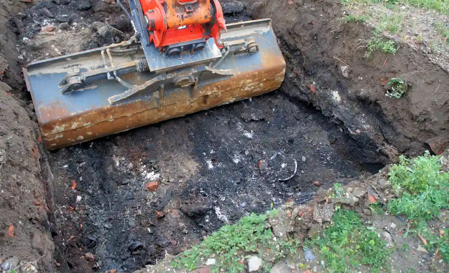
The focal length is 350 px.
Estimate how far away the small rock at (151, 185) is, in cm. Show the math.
Edges: (145, 185), (158, 185)
Actual size ~ 17.6 cm
Size in the image = 158 - 145 = 13 px
Distance from the camera = focal length * actual size / size in the image = 350 * 17.6 / 13 = 473.8 cm
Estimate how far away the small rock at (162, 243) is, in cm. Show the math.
Edges: (157, 239), (168, 244)
Actual size ~ 14.5 cm
Size in the image = sqrt((168 - 157)**2 + (244 - 239)**2) = 12 px
Distance from the camera = focal length * actual size / size in the image = 350 * 14.5 / 12 = 422.9 cm
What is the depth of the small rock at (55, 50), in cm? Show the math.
Edges: (49, 45), (60, 55)
Actual size ~ 22.2 cm
Size in the image = sqrt((60 - 49)**2 + (55 - 45)**2) = 15 px
Distance from the camera = focal length * actual size / size in the image = 350 * 22.2 / 15 = 518.0 cm
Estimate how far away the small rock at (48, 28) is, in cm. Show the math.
Edges: (41, 28), (54, 28)
Actual size ~ 21.2 cm
Size in the image = 54 - 41 = 13 px
Distance from the camera = focal length * actual size / size in the image = 350 * 21.2 / 13 = 570.8 cm
